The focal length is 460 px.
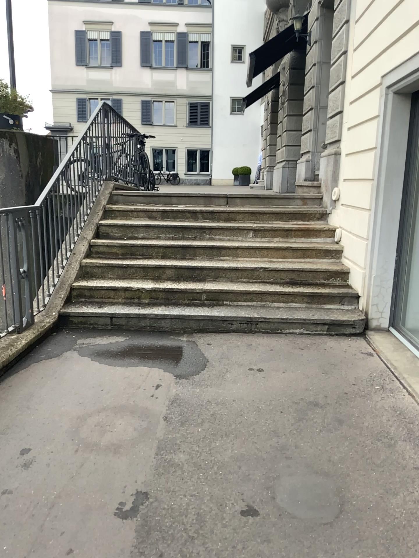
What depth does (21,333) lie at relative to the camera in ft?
12.0

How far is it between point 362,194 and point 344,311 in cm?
119

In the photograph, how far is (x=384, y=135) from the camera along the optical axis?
402 cm

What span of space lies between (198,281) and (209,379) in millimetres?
1729

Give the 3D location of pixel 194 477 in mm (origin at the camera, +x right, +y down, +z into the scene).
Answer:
(-68, 961, 2174)

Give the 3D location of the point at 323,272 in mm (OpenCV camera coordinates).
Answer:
(1209, -4, 4898)

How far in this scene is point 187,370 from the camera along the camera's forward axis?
3.33 metres

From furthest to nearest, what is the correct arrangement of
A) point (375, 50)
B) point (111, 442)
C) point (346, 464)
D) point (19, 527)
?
point (375, 50)
point (111, 442)
point (346, 464)
point (19, 527)

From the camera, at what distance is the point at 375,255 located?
166 inches

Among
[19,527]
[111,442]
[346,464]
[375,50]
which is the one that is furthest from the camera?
[375,50]

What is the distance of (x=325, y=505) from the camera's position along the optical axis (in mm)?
1989

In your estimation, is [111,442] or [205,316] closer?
[111,442]

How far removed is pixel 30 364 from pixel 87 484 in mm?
1546

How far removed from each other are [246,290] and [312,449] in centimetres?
230

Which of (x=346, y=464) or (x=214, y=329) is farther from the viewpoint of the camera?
(x=214, y=329)

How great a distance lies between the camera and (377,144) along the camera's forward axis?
411cm

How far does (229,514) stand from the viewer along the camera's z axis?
6.36 ft

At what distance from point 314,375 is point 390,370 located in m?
0.57

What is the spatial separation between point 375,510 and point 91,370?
82.1 inches

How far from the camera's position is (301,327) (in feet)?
14.1

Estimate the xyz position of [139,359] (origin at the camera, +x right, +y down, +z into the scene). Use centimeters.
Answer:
(-53, 67, 356)

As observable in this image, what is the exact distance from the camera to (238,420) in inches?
106
